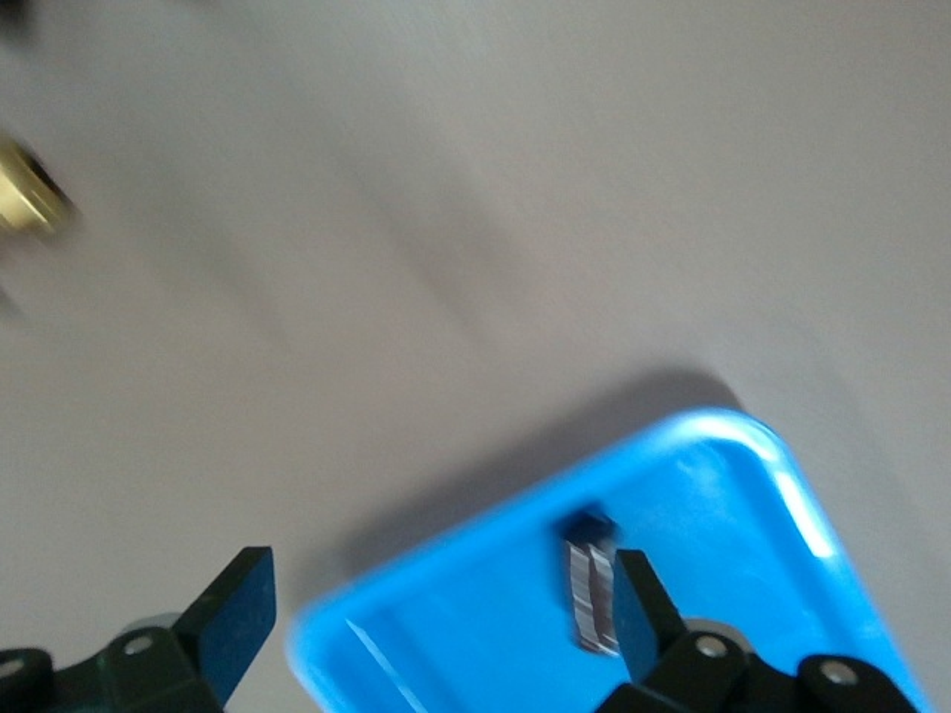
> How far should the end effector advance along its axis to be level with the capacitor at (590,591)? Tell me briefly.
4 inches ahead.
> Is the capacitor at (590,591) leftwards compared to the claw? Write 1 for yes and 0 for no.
0
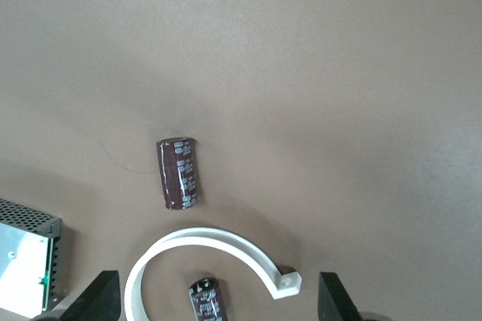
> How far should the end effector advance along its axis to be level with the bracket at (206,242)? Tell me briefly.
6 inches ahead.
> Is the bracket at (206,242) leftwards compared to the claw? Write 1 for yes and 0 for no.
1
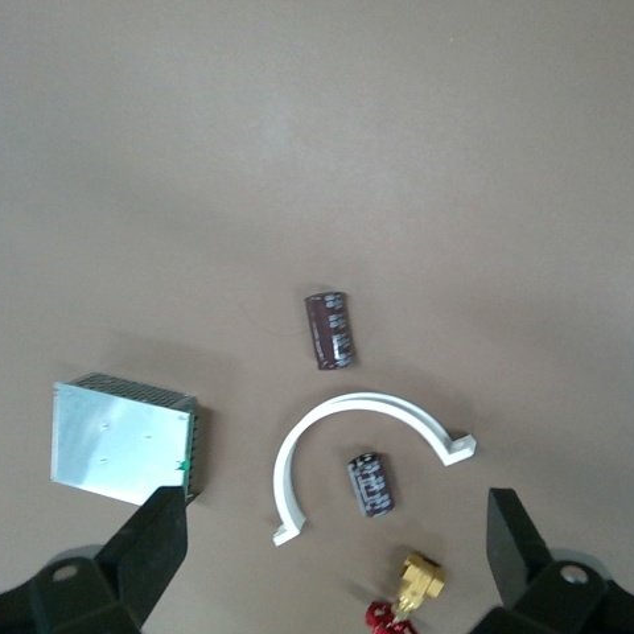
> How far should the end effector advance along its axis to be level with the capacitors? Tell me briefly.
10 inches ahead.
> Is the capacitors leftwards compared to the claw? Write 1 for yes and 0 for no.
1
